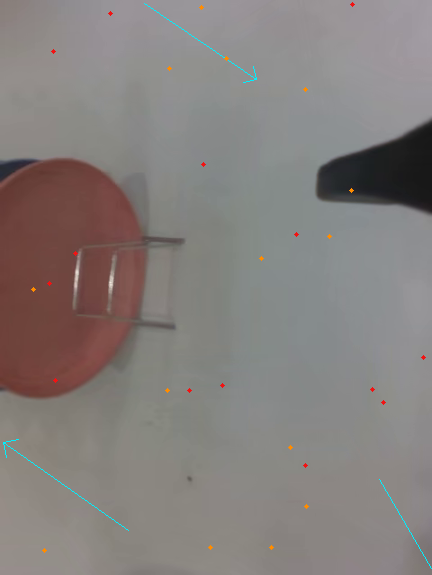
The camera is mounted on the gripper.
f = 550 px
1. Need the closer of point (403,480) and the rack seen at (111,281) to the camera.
The closer one is point (403,480).
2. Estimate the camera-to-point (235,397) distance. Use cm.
Maybe 50 centimeters.
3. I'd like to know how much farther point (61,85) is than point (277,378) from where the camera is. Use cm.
Roughly 10 centimeters.
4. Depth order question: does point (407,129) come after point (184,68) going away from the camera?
No
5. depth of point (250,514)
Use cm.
I'd say 50 centimeters.
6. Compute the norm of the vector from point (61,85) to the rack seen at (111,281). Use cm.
22 centimeters or so.
